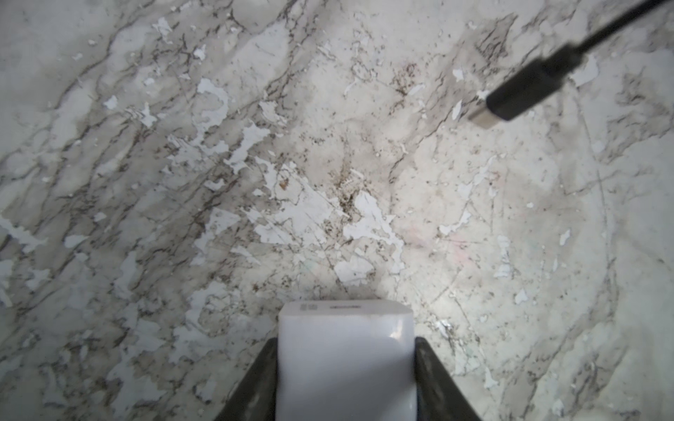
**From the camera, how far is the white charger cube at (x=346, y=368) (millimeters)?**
79 millimeters

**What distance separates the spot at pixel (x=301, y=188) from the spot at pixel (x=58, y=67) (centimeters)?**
13.3 centimeters

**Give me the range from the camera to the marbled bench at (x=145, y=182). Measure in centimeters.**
11.2 centimeters

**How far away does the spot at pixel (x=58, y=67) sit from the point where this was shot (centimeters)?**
11.8 centimeters

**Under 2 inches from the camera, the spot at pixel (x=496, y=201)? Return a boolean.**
false

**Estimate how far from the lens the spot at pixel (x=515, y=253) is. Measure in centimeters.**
12.1 centimeters

